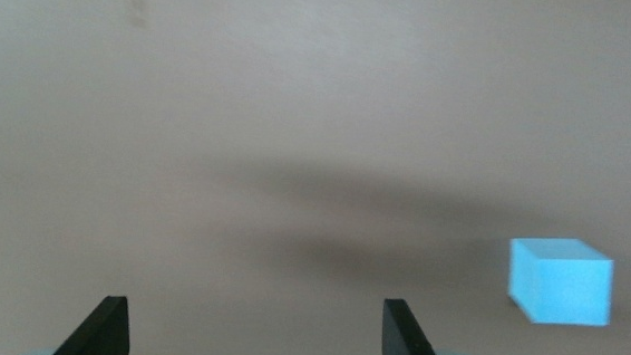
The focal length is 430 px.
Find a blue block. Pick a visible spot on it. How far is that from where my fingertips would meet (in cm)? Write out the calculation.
Where the fingertips would meet: at (257, 306), depth: about 16.4 cm
Blue block: at (560, 282), depth: about 38.6 cm
Forward = object depth - fingertip depth = 38.6 - 16.4 = 22.2 cm
Right of the fingertips: about 25.9 cm
Down from the fingertips: about 6.4 cm
Total distance = sqrt(forward^2 + right^2 + down^2) = sqrt(22.2^2 + 25.9^2 + 6.4^2) = 34.7 cm
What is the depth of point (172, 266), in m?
0.48
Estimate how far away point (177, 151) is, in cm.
46.3
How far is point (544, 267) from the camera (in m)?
0.39
